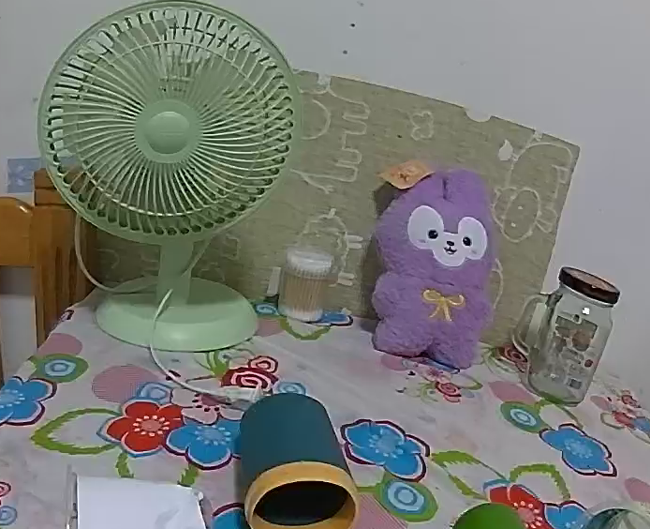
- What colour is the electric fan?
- The electric fan is light green.
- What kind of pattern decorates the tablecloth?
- The tablecloth has a colourful floral pattern with large flowers and leaves.
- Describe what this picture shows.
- A table with a flowery cloth holds a green fan, a purple plush toy, a container of cotton swabs, a clear jar with a handle, and a teal cup lying on its side.
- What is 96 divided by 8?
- Twelve
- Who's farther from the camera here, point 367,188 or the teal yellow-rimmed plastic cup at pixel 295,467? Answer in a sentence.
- Of point 367,188 and the teal yellow-rimmed plastic cup at pixel 295,467, the one sitting further away is point 367,188.
